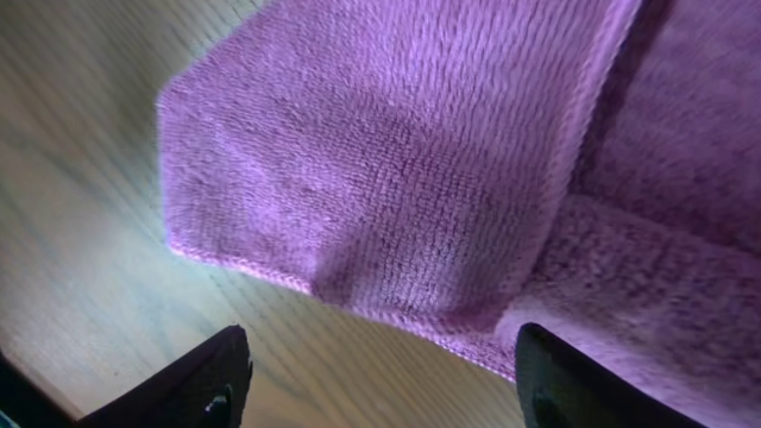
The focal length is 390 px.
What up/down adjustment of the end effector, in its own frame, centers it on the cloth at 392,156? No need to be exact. Up by 4 cm.
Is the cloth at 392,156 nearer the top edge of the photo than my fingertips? Yes.
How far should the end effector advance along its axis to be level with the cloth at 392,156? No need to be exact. 3 cm.
